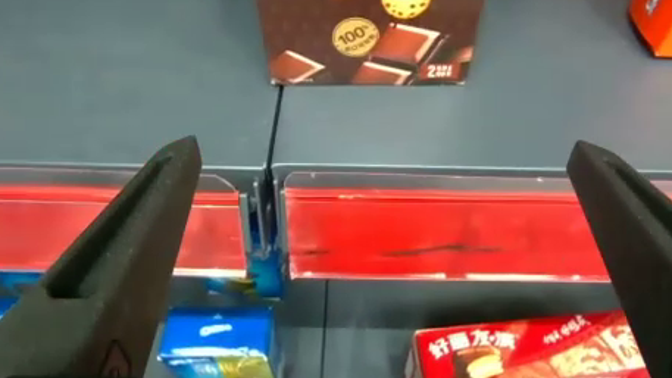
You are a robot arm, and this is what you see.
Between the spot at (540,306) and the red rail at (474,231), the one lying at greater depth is the spot at (540,306).
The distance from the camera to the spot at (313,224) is 194 millimeters.
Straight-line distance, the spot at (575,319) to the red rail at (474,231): 339 millimeters.
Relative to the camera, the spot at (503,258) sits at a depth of 200 millimeters.
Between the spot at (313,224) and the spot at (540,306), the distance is 474 millimeters.
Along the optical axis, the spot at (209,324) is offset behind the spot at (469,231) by 257 millimeters.
